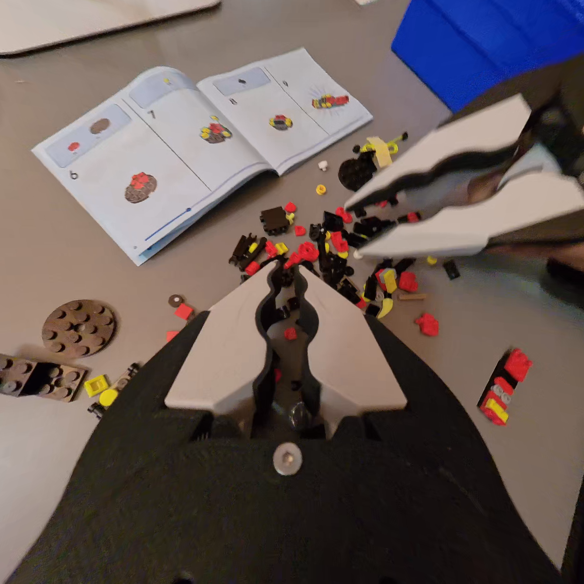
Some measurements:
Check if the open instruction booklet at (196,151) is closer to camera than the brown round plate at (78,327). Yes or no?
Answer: no
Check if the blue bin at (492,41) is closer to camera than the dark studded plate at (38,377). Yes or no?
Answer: no
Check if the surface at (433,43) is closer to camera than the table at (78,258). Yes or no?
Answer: no
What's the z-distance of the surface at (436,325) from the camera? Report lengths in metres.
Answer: I'd say 0.193 metres.
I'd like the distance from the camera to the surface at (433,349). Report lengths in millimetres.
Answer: Somewhere near 193 millimetres.
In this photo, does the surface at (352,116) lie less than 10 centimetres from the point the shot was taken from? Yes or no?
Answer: no
